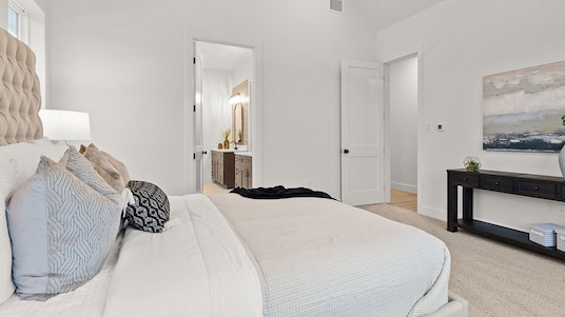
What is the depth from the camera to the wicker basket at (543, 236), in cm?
292.2
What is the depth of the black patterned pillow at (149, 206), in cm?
159.5
